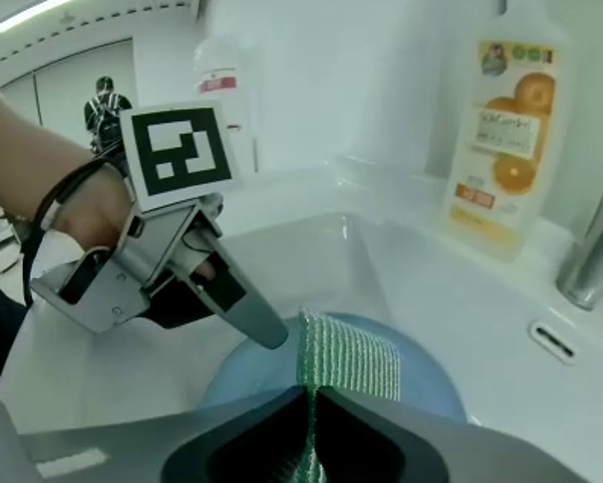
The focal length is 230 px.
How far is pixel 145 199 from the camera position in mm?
115

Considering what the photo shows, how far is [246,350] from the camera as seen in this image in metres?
0.228

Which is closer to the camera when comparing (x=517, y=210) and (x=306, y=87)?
(x=517, y=210)

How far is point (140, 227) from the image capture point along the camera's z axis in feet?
0.399

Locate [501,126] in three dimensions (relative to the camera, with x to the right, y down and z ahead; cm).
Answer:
(16.8, -10.7, 15.0)

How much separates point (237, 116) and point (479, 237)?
125.7 cm

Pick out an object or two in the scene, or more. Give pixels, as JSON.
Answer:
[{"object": "scrubber", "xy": [348, 359]}]

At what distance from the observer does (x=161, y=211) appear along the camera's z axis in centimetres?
12.3

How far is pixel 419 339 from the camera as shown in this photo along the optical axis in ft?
0.777

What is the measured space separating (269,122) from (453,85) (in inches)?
29.97

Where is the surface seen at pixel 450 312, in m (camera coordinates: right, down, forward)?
(0.160, 0.072, 0.209)

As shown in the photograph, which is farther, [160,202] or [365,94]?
[365,94]

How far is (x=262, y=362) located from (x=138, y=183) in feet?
0.659

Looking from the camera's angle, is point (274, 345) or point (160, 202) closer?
point (160, 202)

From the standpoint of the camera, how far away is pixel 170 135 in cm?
12.5

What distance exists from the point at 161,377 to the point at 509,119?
1.417ft

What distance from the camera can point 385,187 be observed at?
1.276 feet

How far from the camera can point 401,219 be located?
0.912 feet
